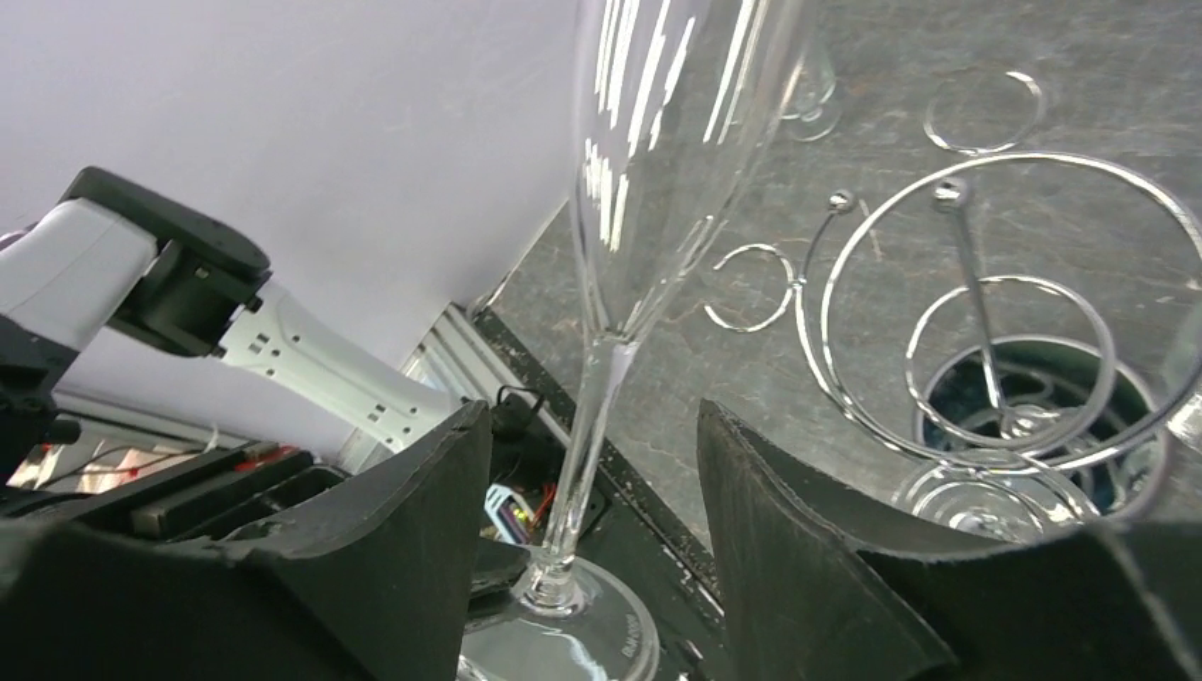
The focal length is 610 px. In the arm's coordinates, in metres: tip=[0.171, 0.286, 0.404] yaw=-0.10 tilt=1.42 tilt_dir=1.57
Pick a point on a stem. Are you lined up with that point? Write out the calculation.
Stem: at (553, 595)
Going straight down, the gripper lands at: (908, 583)
Error right in the image ≈ -0.034 m
Error up in the image ≈ -0.038 m
Image right, in the arm's axes = (cos(yaw), sin(yaw)) = (cos(-0.10), sin(-0.10)) = (0.995, -0.100)
Image up, in the arm's axes = (-sin(yaw), cos(yaw)) = (0.100, 0.995)
Move = error right × image right + error up × image up = -0.034 × (0.995, -0.100) + (-0.038) × (0.100, 0.995) = (-0.038, -0.034) m
New position = tip + move = (0.171, 0.286) + (-0.038, -0.034) = (0.133, 0.252) m
Length of the move = √((-0.038)² + (-0.034)²) = 0.051 m
Lined up (within 0.02 m)? 0.051 ≥ 0.02, so no
